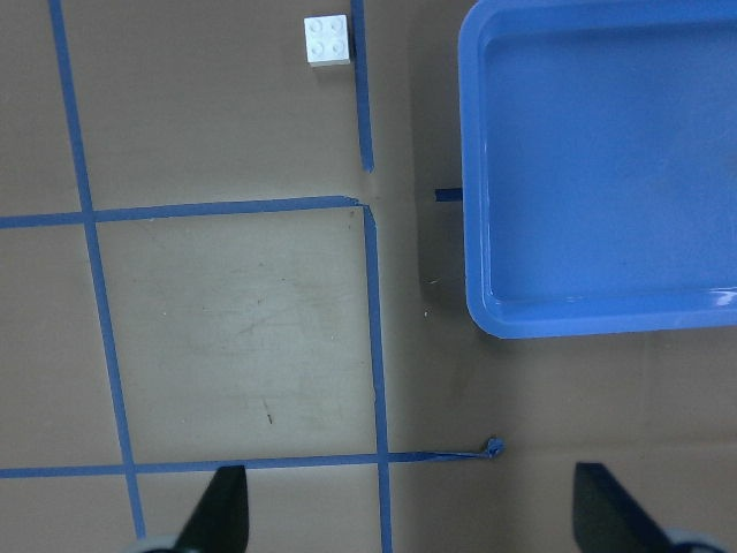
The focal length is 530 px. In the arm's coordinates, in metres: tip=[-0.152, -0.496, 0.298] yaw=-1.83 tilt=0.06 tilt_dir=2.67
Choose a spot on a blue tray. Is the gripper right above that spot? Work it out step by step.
Blue tray: pixel (600, 104)
Spot straight below the gripper: (392, 285)
Gap right in the picture ≈ 0.170 m
Gap up in the picture ≈ 0.146 m
Picture right, in the arm's axes = (cos(yaw), sin(yaw)) = (cos(-1.83), sin(-1.83)) = (-0.256, -0.967)
Picture up, in the arm's axes = (-sin(yaw), cos(yaw)) = (0.967, -0.256)
Move = gap right · picture right + gap up · picture up = 0.170 · (-0.256, -0.967) + 0.146 · (0.967, -0.256) = (0.098, -0.202) m
Target = tip + move = (-0.152, -0.496) + (0.098, -0.202) = (-0.054, -0.698) m
Distance to move = √(0.098² + (-0.202)²) = 0.225 m
Lined up (within 0.02 m)? 0.225 ≥ 0.02, so no
